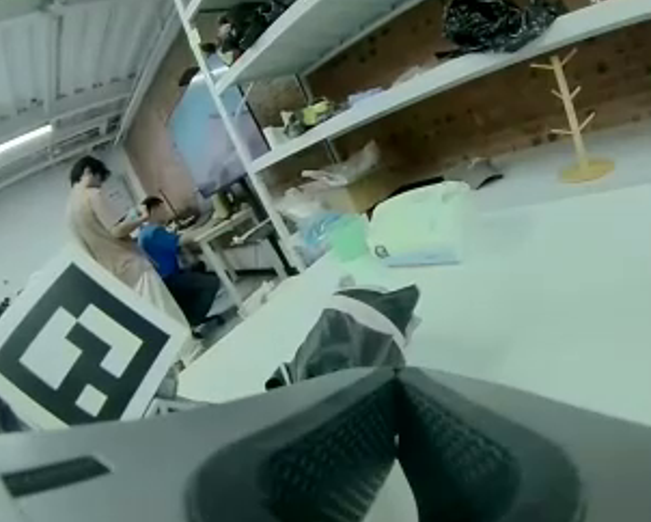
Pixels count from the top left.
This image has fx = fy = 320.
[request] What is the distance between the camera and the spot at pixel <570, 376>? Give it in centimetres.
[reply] 16.5 cm
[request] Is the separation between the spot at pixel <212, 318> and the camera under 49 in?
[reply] no
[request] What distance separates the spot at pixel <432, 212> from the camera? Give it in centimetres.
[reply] 36.3 cm
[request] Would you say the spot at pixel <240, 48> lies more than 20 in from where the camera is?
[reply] yes
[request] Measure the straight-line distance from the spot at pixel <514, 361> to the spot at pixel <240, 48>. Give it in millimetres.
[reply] 1489 mm
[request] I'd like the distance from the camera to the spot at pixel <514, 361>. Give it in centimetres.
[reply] 20.3 cm
